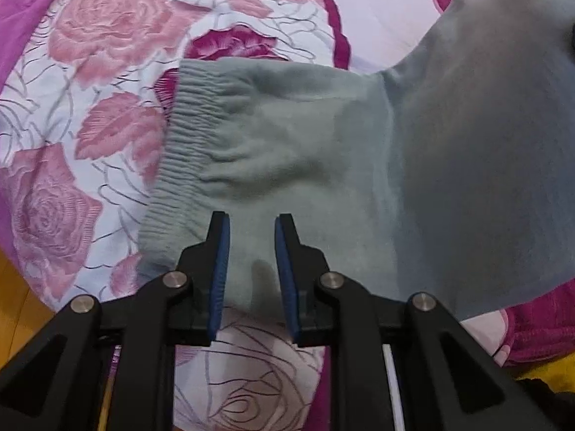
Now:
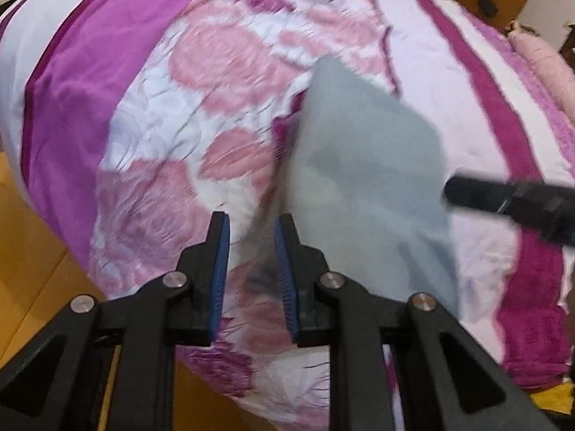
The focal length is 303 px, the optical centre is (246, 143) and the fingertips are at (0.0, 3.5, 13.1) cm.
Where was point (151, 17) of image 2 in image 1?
out of view
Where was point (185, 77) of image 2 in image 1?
[62, 51]
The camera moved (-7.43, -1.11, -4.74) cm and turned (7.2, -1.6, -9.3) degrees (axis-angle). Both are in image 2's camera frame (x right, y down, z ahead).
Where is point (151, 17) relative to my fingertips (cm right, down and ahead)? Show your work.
In image 1: out of view, so can't triangulate
Estimated depth ≈ 28.7 cm
Right of the camera ≈ -10.0 cm
Down from the camera ≈ -13.3 cm
From the fingertips = (right, down, depth) - fingertips = (-10.0, -13.3, 28.7) - (0.0, 3.5, 13.1) = (-10.0, -16.8, 15.6) cm
Is that point where the fingertips would close? no
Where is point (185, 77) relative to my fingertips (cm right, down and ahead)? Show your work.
In image 1: (62, 51)
Lens distortion: too large to triangulate
Estimated depth ≈ 26.1 cm
Right of the camera ≈ -5.4 cm
Down from the camera ≈ -5.9 cm
From the fingertips = (right, down, depth) - fingertips = (-5.4, -5.9, 26.1) - (0.0, 3.5, 13.1) = (-5.4, -9.4, 13.0) cm
Is that point where the fingertips would close? no
